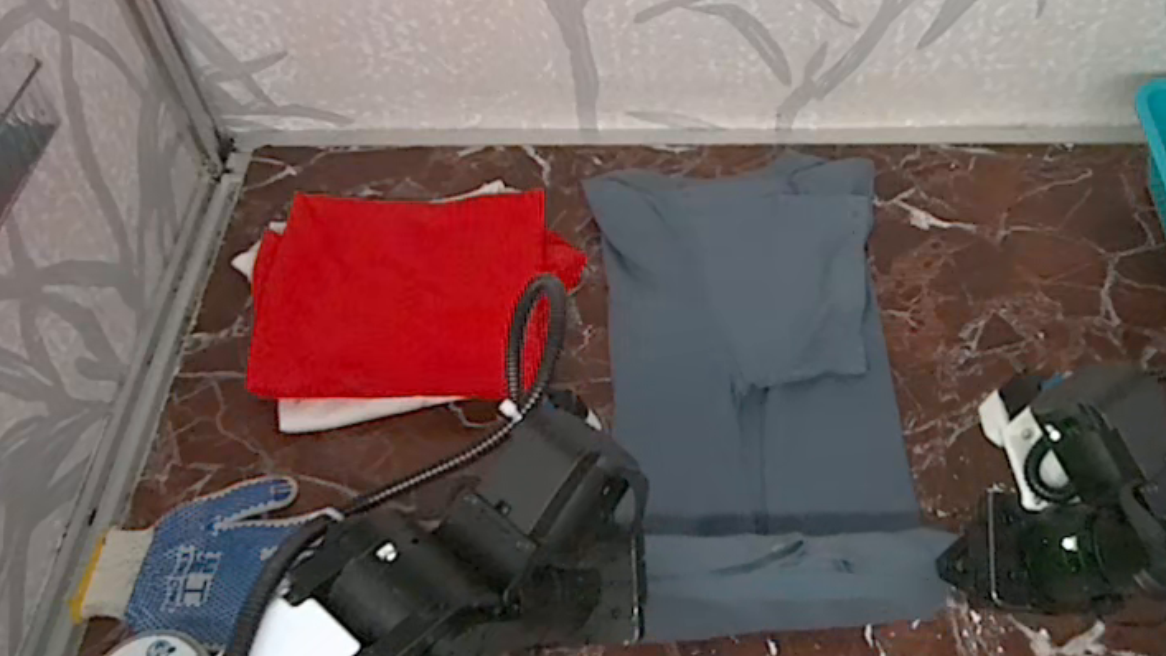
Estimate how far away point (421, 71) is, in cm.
122.6
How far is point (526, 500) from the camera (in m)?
0.586
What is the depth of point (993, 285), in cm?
113.0
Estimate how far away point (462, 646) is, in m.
0.527
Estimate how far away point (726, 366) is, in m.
1.054
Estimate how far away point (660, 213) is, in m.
1.165
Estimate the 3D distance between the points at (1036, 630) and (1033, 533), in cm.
24.0
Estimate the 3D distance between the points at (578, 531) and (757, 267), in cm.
53.0
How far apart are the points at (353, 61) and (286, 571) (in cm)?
78.3
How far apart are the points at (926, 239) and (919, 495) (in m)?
0.278
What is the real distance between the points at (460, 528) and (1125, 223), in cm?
80.1
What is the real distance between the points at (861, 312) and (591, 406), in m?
0.255
